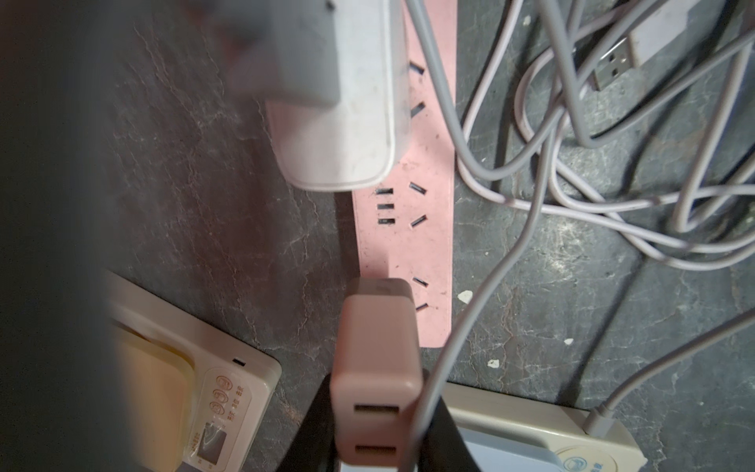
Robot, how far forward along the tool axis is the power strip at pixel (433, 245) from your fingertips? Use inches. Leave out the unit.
1.7
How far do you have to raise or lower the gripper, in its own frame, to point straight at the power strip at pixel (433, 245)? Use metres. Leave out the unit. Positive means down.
-0.030
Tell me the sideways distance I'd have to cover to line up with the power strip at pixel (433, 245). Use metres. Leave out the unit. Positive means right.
0.026
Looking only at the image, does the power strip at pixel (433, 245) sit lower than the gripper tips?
No
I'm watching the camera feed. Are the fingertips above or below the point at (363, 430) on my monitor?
Above
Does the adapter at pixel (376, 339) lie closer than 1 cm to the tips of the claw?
No
